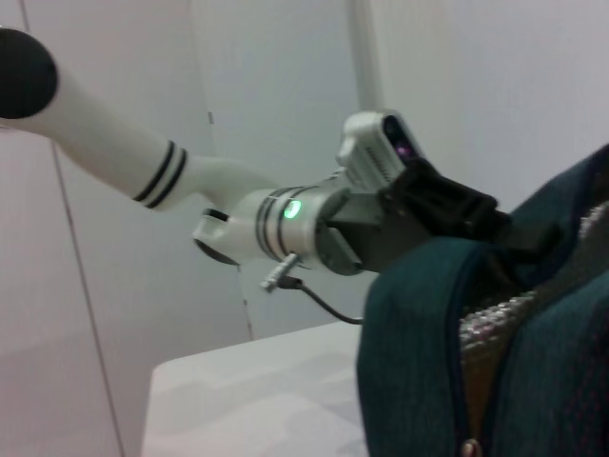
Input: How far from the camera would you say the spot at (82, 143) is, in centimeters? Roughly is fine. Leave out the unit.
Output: 46
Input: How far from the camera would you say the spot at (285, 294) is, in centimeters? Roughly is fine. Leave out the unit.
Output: 164
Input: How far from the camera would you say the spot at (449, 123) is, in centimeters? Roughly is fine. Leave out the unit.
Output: 107
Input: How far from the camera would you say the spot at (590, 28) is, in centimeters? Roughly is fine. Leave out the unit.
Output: 68
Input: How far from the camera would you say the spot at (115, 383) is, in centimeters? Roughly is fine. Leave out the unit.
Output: 160
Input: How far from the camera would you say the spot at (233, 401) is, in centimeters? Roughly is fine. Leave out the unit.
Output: 58
